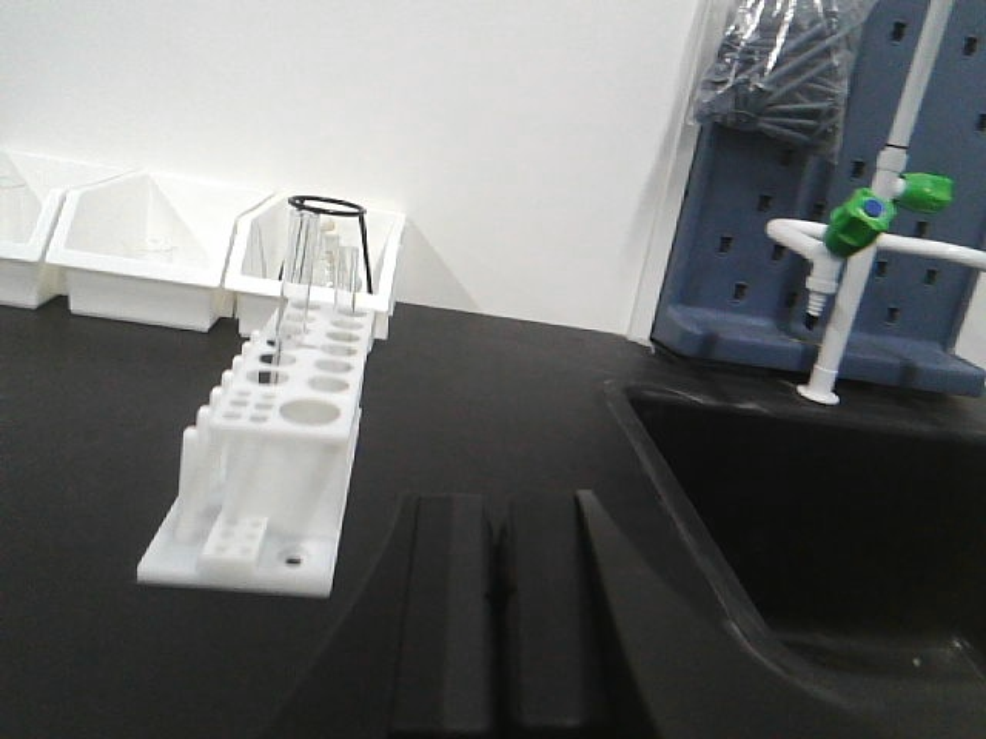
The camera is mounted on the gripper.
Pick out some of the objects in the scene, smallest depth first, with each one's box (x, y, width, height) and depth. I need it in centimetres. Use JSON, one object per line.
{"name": "white test tube rack", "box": [137, 302, 237, 295], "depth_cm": 40.7}
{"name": "white plastic bin", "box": [225, 196, 180, 143], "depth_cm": 78.8}
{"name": "clear plastic bag", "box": [695, 0, 182, 160], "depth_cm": 81.8}
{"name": "white lab faucet", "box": [767, 0, 219, 405], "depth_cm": 82.4}
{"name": "black sink", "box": [609, 386, 377, 350], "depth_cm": 85.5}
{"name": "white plastic bin", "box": [0, 151, 125, 157], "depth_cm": 86.5}
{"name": "white plastic bin", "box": [48, 172, 222, 159], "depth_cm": 89.1}
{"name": "blue pegboard drying rack", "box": [652, 0, 334, 396], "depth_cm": 95.6}

